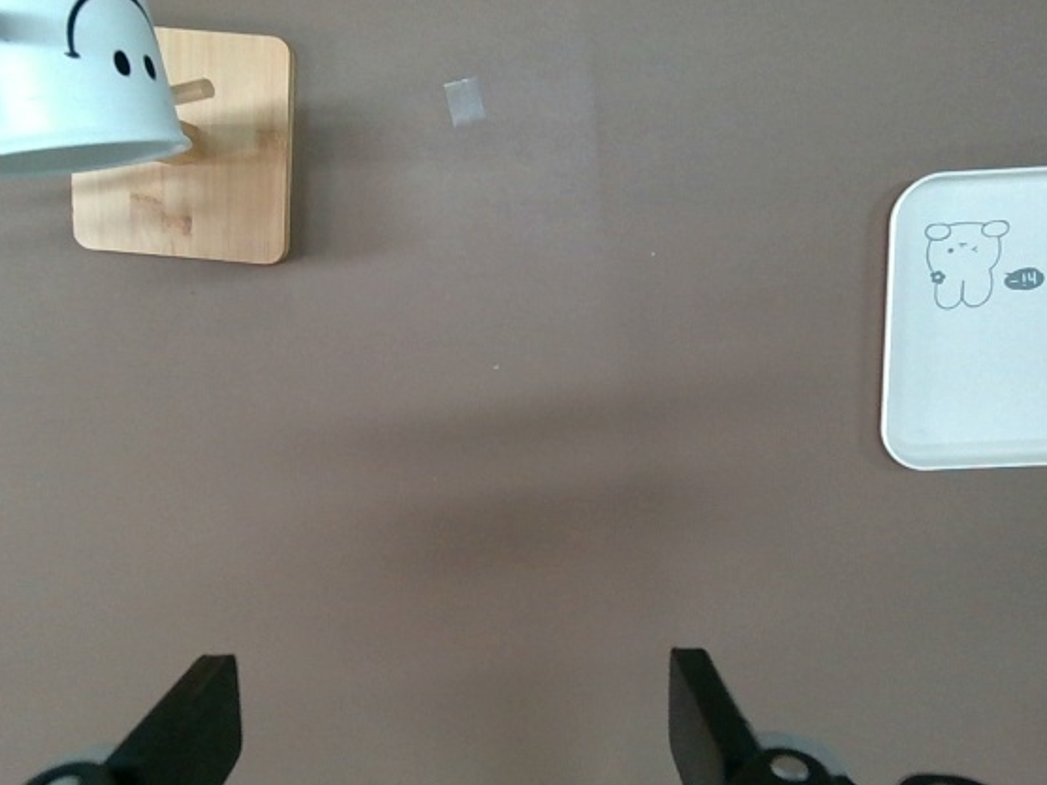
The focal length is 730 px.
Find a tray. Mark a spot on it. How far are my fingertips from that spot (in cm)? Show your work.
Where the fingertips would meet: pixel (459, 668), depth ≈ 16.4 cm
Tray: pixel (995, 251), depth ≈ 52.8 cm
Ahead = object depth - fingertip depth = 52.8 - 16.4 = 36.4 cm
Right of the fingertips ≈ 36.8 cm
Down from the fingertips ≈ -16.5 cm
Distance = √(ahead² + right² + down²) = √(36.4² + 36.8² + (-16.5)²) = 54.3 cm
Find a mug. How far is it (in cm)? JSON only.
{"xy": [29, 46], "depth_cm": 25.5}
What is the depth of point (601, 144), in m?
0.526
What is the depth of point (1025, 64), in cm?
50.5
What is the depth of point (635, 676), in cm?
60.5
